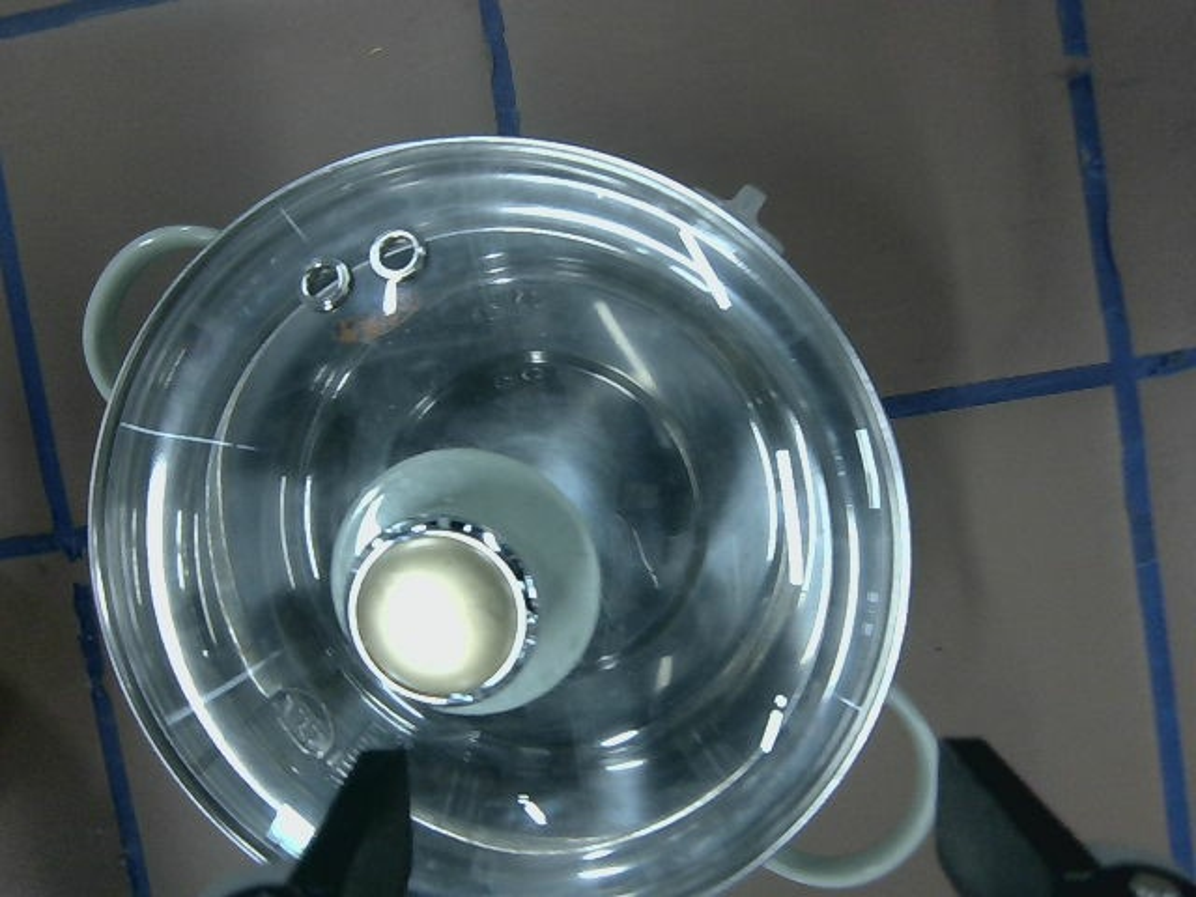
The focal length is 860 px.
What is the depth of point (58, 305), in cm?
40.1
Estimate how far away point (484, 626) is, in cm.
19.4
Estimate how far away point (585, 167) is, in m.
0.24
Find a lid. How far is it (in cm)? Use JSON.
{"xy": [496, 400], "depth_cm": 33.7}
